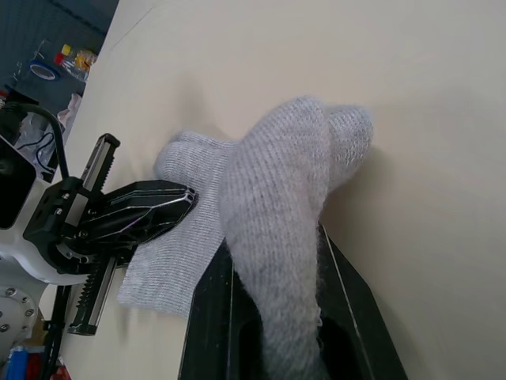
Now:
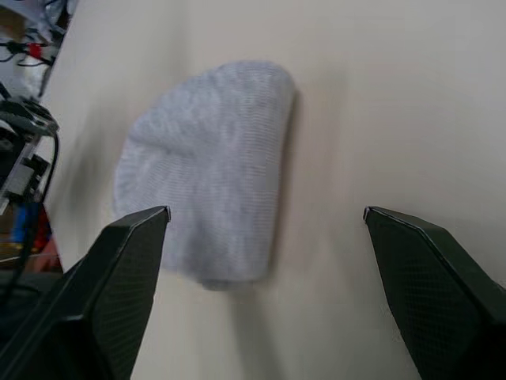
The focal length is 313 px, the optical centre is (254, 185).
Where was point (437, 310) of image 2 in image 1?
on the gripper
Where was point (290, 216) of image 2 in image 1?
[367, 186]
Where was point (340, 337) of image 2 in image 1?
out of view
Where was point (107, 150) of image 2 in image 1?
hidden
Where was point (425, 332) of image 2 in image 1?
on the gripper
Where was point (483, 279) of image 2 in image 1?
on the gripper
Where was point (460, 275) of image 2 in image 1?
on the gripper
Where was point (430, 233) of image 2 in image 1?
on the gripper
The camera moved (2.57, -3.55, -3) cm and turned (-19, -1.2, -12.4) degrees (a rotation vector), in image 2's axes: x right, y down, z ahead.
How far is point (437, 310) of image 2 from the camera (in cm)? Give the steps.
Match in image 1: it moves with the camera, so can't triangulate
Depth by eye ≈ 6.5 cm
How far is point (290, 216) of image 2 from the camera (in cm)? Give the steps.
Match in image 1: (367, 186)
Lens distortion: small
Corrected for the turn = (367, 186) rotated by (19, 1.2, 12.4) degrees = (388, 106)
Parallax in y = 106 - 216 = -110 px
Pixels from centre = 106 - 185 = -79 px
Depth = (focal length × move down - pixels from centre × move ahead) / parallax = (313 × (-3.55) - (-79) × (-3)) / (-110) = (-1111.15 - 237) / (-110) = -1348.15 / (-110) = 12.3 cm
